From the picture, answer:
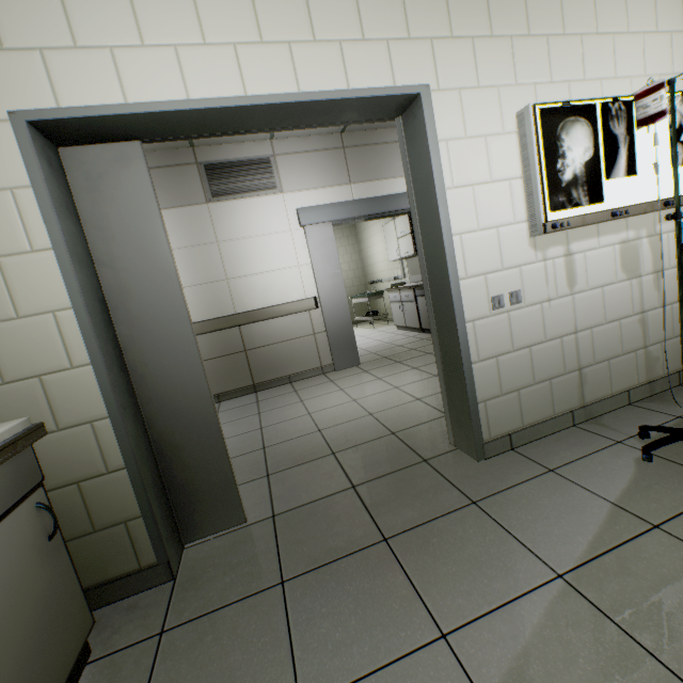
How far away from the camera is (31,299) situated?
4.64 ft

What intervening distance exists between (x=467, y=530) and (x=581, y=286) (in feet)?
5.49

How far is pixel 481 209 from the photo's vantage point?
1.95 m

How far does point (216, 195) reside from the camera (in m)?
4.46

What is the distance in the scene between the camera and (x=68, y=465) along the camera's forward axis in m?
1.51

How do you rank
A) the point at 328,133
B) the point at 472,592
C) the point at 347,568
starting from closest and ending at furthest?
the point at 472,592 → the point at 347,568 → the point at 328,133

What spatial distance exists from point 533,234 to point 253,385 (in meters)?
3.91

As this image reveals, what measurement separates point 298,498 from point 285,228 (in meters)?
3.70

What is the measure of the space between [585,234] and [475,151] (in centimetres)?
93

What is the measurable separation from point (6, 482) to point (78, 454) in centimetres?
43

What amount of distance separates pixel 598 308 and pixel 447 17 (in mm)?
1921

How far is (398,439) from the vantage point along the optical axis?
260 cm

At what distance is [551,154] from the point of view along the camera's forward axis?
1917 mm

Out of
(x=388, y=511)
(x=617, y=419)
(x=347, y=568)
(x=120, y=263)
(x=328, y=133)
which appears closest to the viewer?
(x=347, y=568)

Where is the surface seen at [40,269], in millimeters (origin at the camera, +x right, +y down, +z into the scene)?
(-1247, -298, 1412)

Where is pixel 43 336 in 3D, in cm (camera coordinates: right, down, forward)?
(-126, -2, 144)

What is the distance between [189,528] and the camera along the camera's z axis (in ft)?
6.23

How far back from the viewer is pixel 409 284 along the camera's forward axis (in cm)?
715

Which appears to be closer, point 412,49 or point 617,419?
point 412,49

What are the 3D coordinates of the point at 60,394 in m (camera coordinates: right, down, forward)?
(-1.21, 0.23, 1.47)

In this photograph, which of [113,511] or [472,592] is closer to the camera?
[472,592]

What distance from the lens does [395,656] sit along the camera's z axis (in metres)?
1.12

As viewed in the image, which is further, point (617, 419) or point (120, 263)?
point (617, 419)
